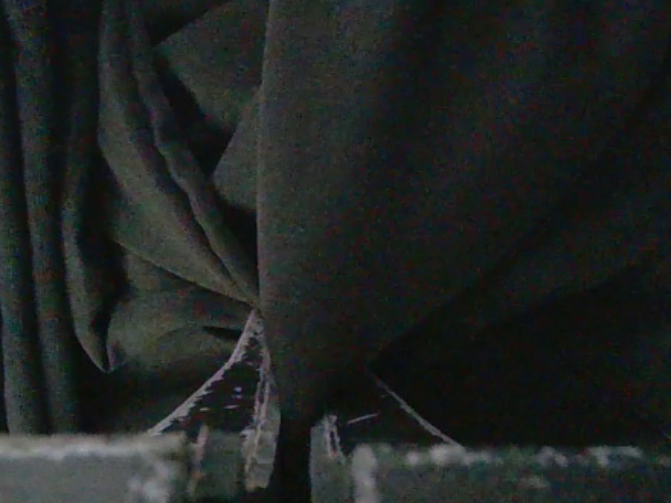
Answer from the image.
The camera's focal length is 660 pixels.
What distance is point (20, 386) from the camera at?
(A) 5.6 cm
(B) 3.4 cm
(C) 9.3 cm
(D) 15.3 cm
D
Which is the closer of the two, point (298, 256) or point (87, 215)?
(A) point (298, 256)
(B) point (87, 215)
A
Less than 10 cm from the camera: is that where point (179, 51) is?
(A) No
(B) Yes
A
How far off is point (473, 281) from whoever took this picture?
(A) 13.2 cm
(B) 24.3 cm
A
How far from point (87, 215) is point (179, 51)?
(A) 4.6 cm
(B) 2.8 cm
A
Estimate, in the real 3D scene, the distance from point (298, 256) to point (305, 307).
0.9 cm
